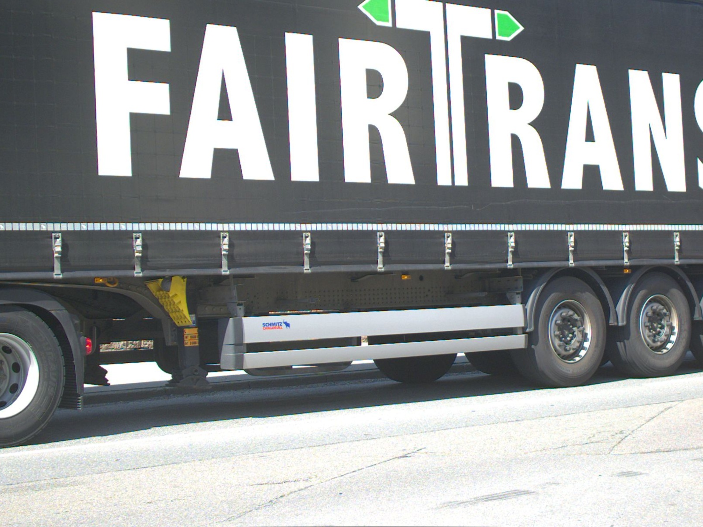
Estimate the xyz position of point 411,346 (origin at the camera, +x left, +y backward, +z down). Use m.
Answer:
(-0.61, -15.56, 0.85)

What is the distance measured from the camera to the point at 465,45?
13.3m

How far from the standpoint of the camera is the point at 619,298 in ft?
48.0

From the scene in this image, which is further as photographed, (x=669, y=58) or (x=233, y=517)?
(x=669, y=58)

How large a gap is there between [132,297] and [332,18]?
3.03m

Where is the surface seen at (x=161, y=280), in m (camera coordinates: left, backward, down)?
(1.44, -11.39, 0.13)

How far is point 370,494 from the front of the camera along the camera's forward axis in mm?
8632

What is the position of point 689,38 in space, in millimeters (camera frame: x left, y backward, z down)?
(-3434, -15293, -2276)

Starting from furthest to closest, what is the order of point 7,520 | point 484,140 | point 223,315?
point 484,140
point 223,315
point 7,520

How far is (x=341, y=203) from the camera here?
1271 centimetres

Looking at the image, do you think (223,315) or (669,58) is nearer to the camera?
(223,315)

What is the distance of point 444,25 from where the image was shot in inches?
517

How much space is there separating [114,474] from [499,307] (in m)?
5.81

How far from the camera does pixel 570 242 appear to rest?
1384cm

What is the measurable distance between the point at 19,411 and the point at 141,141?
215 centimetres

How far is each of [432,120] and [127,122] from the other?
2.94m

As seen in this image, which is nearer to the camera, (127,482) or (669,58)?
(127,482)

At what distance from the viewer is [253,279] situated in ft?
39.9

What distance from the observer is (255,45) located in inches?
465

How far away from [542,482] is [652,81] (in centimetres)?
688

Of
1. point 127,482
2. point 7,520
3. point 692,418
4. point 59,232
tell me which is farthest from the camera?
point 692,418

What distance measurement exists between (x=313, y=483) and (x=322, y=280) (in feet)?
13.6

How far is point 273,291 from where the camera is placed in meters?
12.6
